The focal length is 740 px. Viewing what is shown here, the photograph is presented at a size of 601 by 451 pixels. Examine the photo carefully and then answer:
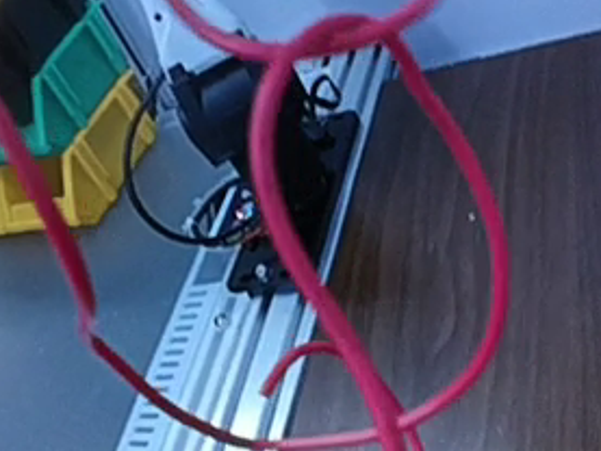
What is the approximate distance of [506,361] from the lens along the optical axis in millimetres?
399

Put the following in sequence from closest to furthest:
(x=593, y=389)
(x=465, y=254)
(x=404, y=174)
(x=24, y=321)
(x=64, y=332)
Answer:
(x=593, y=389)
(x=465, y=254)
(x=404, y=174)
(x=64, y=332)
(x=24, y=321)

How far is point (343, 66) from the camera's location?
72.6 cm

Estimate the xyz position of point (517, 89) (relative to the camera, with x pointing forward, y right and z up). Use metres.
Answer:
(0.573, 0.176, 0.109)

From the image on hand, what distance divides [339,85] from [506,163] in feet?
0.764

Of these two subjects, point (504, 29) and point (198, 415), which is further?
point (504, 29)

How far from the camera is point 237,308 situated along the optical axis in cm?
53.6

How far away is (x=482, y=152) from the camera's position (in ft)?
1.763

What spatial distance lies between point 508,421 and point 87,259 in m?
0.439

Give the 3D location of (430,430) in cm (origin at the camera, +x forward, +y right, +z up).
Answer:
(39.1, 6.9, -11.3)

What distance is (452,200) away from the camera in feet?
1.688

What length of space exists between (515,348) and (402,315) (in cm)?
8.3

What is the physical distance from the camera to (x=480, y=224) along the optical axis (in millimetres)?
487

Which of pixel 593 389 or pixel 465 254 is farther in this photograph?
pixel 465 254

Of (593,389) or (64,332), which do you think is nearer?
(593,389)

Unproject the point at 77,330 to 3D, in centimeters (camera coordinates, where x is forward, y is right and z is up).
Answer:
(60.5, -19.0, -9.1)

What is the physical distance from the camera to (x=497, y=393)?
0.388m

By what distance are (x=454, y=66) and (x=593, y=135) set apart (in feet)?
0.595

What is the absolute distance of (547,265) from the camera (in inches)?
17.07

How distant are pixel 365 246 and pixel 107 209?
311 mm

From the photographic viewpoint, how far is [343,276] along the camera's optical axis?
0.513 meters

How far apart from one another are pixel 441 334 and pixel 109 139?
42.7 cm

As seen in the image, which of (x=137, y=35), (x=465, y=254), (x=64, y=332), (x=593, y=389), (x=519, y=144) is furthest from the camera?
(x=137, y=35)
